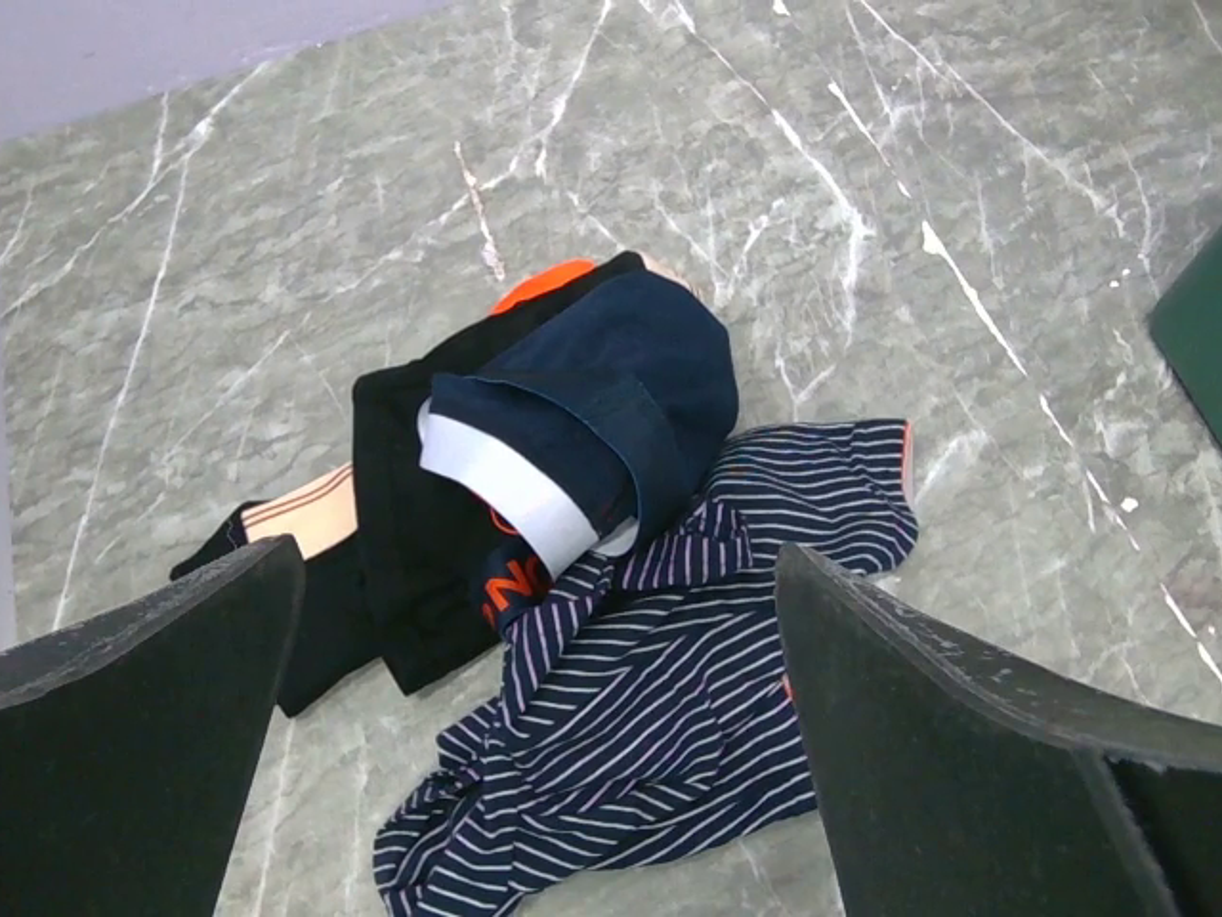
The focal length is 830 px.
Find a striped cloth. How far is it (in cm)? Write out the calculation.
Pixel: (623, 763)
Edges: (570, 570), (771, 823)
Span in pixels = √((771 − 570)² + (823 − 570)²) = 323 px
True span ≈ 13.1 cm
Depth = focal length × true span / span in pixels = 830 × 13.1 / 323 = 33.7 cm
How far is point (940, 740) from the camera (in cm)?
8.3
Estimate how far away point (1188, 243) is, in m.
0.425
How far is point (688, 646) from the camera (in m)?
0.332
